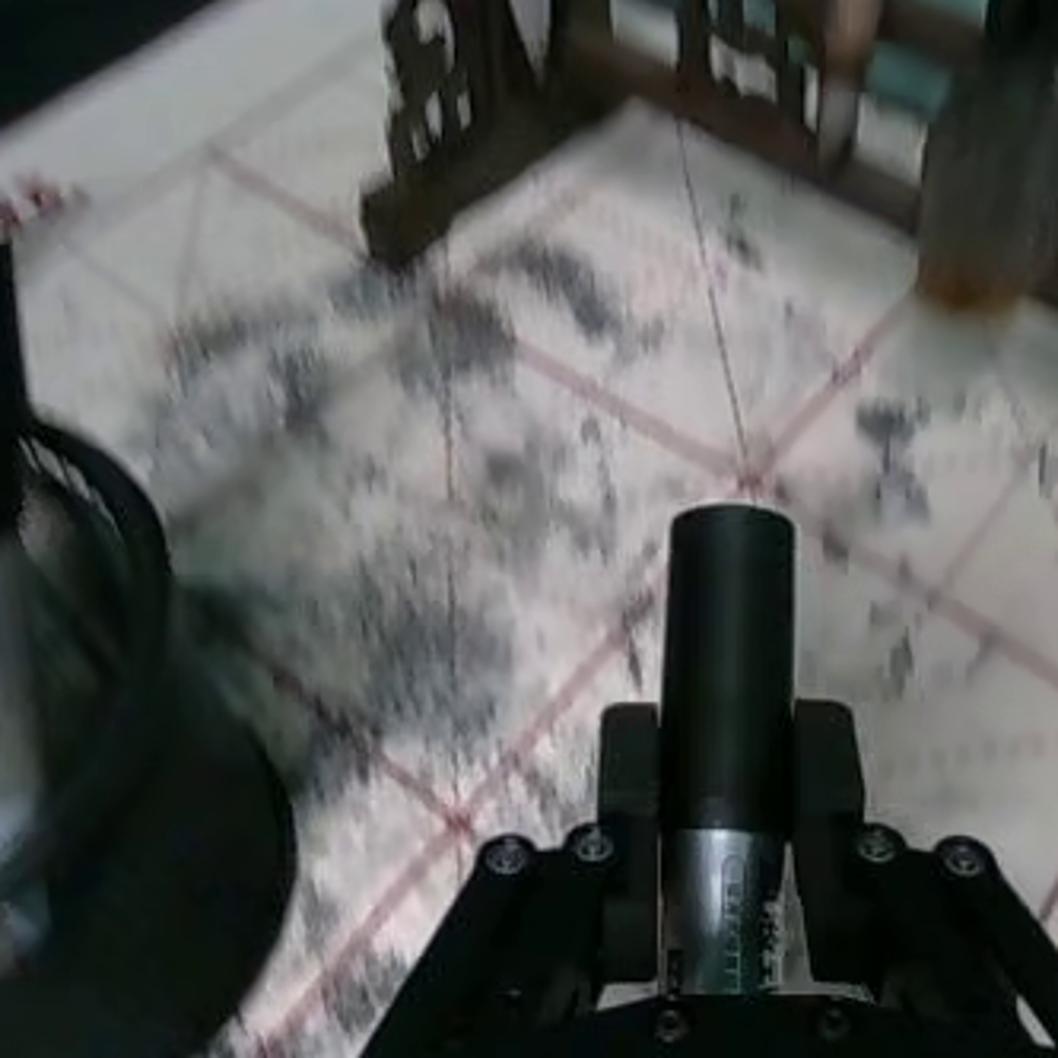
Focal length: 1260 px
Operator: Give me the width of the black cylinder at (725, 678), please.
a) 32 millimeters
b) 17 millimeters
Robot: b) 17 millimeters
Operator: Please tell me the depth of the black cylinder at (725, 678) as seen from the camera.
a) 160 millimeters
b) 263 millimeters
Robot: a) 160 millimeters
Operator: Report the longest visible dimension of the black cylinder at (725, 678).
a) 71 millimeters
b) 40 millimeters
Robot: b) 40 millimeters
